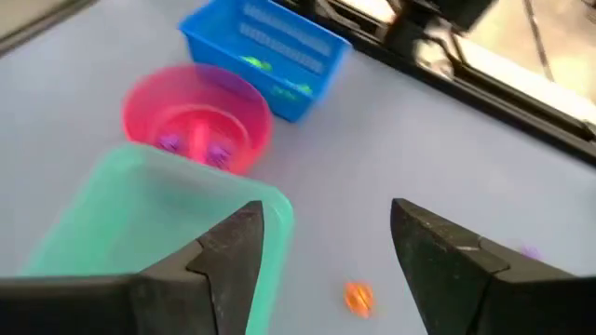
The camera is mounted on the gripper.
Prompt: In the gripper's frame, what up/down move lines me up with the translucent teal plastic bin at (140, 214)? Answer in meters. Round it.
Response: Shift 0.07 meters down.

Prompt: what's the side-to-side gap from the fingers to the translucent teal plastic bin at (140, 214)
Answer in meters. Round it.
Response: Approximately 0.14 meters to the left.

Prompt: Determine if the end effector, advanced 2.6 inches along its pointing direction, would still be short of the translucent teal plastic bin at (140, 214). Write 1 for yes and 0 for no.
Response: 1

